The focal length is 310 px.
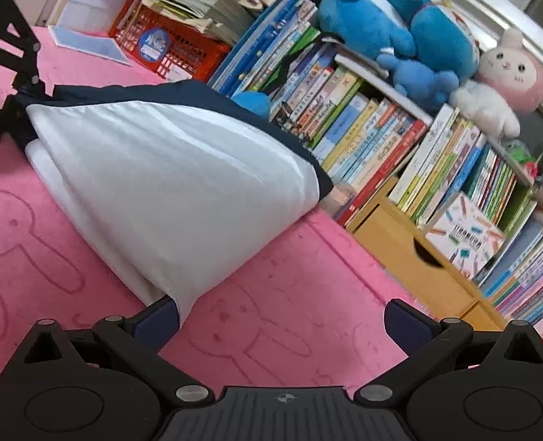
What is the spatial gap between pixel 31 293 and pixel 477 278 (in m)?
0.555

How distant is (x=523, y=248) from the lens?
0.403 m

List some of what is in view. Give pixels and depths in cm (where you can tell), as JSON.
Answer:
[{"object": "wooden drawer box", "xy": [417, 257], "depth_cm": 44.8}, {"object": "red basket", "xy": [170, 47], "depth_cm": 53.9}, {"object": "blanket", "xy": [304, 315], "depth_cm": 25.8}, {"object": "garment", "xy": [178, 190]}]

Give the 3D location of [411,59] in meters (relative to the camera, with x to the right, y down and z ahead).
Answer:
(0.241, -0.284, 0.461)

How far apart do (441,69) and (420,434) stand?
1.819 ft

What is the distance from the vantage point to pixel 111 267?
0.543 feet

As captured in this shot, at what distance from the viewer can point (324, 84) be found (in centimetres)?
49.7

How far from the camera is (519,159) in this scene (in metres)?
0.451

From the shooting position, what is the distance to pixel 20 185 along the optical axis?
0.164 metres

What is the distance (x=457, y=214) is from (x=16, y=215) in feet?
1.702

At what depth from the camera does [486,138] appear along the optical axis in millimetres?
439

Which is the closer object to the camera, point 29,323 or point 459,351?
point 459,351

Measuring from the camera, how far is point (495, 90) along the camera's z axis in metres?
0.432

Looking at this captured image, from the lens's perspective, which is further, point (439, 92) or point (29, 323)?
point (439, 92)

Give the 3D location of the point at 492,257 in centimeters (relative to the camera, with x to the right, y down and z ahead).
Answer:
(38.1, 6.3, 44.6)

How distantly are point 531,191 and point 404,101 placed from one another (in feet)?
0.924

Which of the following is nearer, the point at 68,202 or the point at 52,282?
the point at 52,282

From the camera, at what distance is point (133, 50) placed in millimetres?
572
